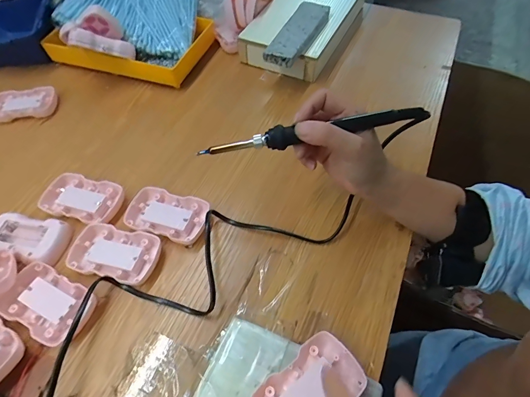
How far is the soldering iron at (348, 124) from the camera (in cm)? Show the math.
Edge pixels: (199, 152), (424, 119)
True size across the view ≈ 21.4 cm
Size in pixels = √((424 − 199)² + (152 − 119)²) = 227 px
Focal length ≈ 330 px
Distance from the camera = focal length × true size / size in pixels = 330 × 21.4 / 227 = 31.1 cm
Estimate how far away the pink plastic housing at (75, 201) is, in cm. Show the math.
Edge pixels: (45, 189), (119, 208)
True size across the view ≈ 9.0 cm
Size in pixels = √((119 − 45)² + (208 − 189)²) = 76 px
Distance from the camera = focal length × true size / size in pixels = 330 × 9.0 / 76 = 39.1 cm
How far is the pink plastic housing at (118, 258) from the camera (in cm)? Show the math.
Edge pixels: (72, 243), (156, 263)
True size across the view ≈ 9.1 cm
Size in pixels = √((156 − 72)² + (263 − 243)²) = 86 px
Distance from the camera = focal length × true size / size in pixels = 330 × 9.1 / 86 = 34.9 cm
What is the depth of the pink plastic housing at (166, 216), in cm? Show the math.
Edge pixels: (130, 202), (204, 225)
True size across the view ≈ 8.7 cm
Size in pixels = √((204 − 130)² + (225 − 202)²) = 77 px
Distance from the camera = focal length × true size / size in pixels = 330 × 8.7 / 77 = 37.3 cm
